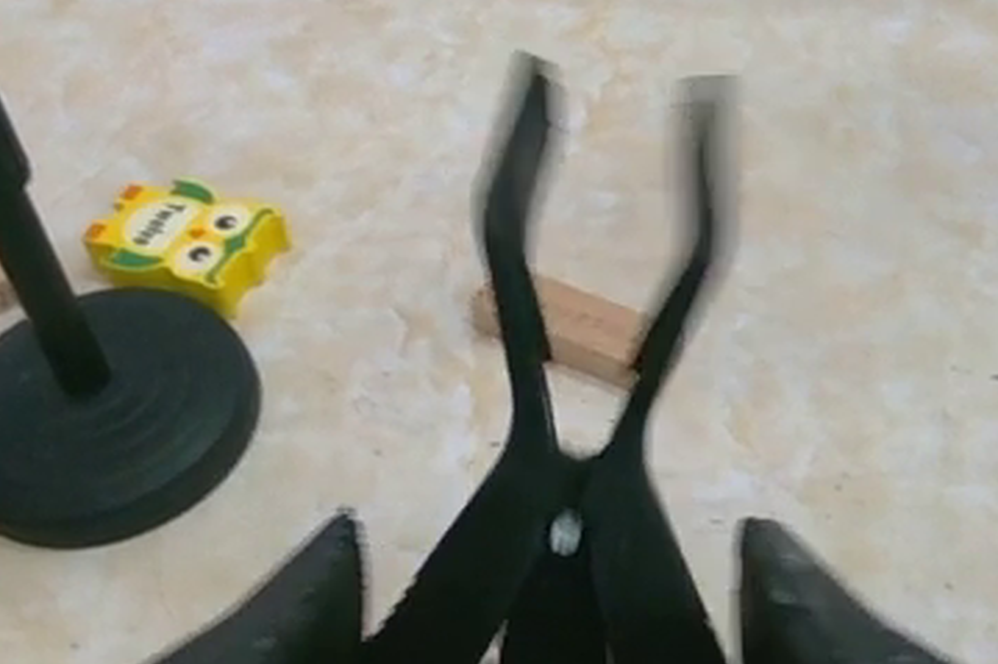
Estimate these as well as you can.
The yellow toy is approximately 6.9 centimetres in width.
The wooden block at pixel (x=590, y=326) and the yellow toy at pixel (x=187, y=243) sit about 16.2 centimetres from each other.
